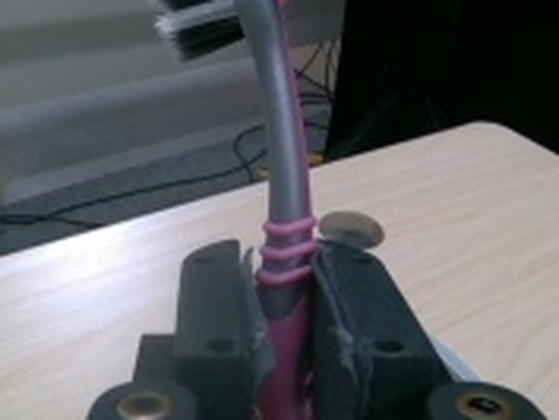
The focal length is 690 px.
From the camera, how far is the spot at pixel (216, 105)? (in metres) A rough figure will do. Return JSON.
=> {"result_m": 2.1}
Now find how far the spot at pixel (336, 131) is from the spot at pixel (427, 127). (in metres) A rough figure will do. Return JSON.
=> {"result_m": 0.2}
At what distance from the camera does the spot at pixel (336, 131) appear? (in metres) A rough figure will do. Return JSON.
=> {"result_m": 1.8}
